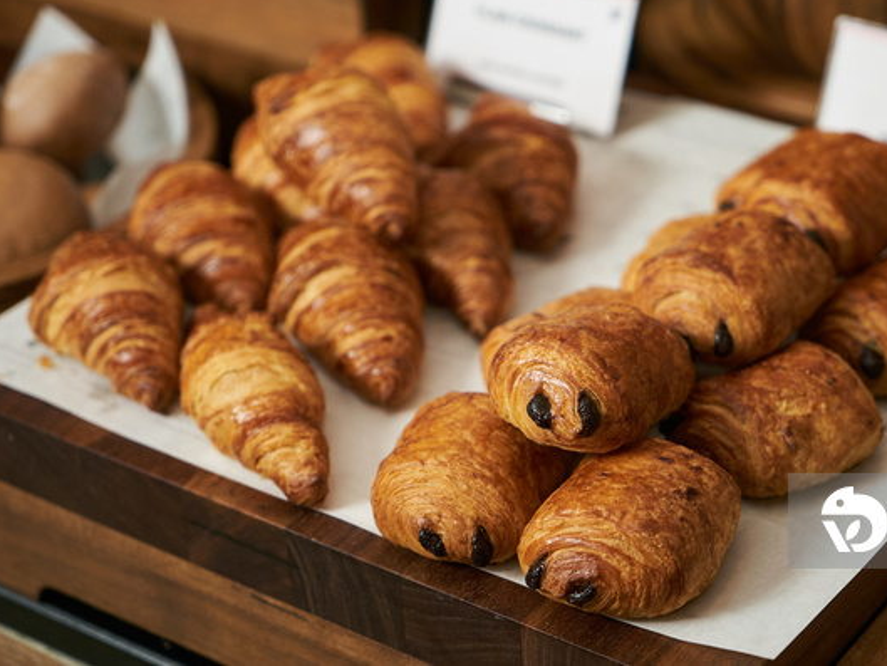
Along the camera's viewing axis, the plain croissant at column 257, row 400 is 64.9 cm out.
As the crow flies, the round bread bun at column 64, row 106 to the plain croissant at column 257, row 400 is 31.6 cm.
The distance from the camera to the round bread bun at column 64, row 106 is 90.4 cm.
